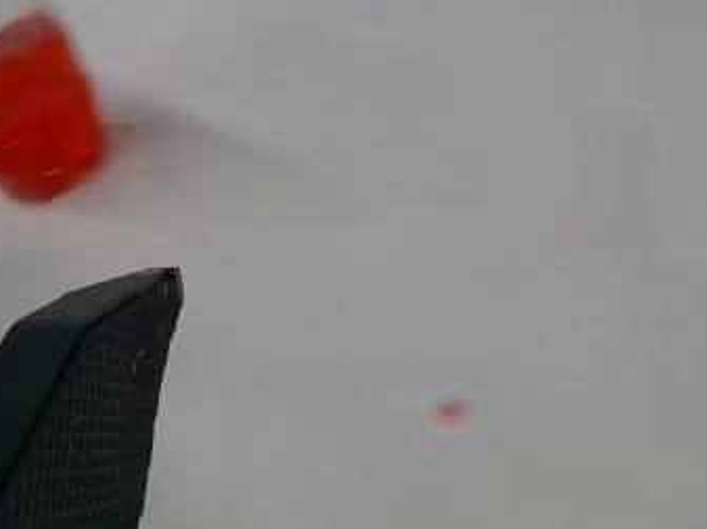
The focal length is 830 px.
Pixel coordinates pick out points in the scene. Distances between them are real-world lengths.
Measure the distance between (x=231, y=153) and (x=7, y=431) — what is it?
1.074 ft

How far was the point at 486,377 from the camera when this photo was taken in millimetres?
280

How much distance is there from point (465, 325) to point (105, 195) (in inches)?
7.31

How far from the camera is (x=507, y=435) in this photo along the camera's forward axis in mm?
265

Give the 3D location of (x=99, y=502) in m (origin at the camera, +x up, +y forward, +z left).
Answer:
(-0.021, 0.076, 0.023)

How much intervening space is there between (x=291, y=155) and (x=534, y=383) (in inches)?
6.27

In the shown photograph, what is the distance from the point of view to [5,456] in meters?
0.06

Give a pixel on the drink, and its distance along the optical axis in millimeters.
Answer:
(17, 101), 348 millimeters

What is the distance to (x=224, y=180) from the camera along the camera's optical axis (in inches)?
14.69

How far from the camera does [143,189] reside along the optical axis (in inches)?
14.99

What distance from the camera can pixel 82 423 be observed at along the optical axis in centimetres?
7.3

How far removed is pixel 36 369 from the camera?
71mm

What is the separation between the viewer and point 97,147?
0.39m

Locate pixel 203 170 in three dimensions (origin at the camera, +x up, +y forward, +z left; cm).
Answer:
(4.4, 38.0, 6.8)

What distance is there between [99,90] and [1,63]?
10.0 cm
